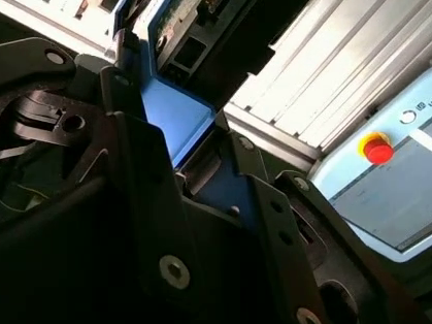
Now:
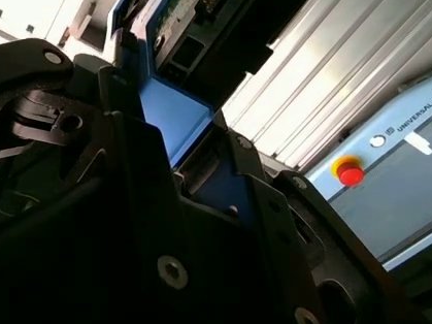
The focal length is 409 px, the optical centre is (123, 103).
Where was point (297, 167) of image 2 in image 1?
[320, 147]
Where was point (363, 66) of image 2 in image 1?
[389, 42]
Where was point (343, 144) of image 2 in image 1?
[371, 121]
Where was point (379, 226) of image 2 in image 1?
[405, 209]
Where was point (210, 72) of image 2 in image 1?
moved
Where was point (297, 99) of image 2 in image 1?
[322, 74]
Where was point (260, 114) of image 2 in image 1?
[283, 90]
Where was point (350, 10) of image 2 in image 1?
out of view
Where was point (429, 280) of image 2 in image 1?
out of view
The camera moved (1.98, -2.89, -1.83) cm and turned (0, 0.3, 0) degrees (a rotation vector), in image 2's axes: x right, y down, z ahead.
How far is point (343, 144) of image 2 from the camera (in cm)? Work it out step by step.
Match in image 1: (371, 121)
Lens distortion: small
With the camera's turn undone = (371, 121) rotated by (0, -0.3, 0) degrees = (368, 121)
Disparity in x = 368 - 343 = 25 px
Pixels from centre = 368 - 123 = 245 px
Depth = (focal length * move right - pixels from centre * move ahead) / disparity = (409 * 1.98 - 245 * (-1.83)) / 25 = (809.82 - (-448.35)) / 25 = 1258.17 / 25 = 50.3 cm
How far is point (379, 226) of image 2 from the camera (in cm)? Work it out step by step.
Match in image 1: (405, 209)
Lens distortion: too large to triangulate
Depth by eye: about 56.5 cm
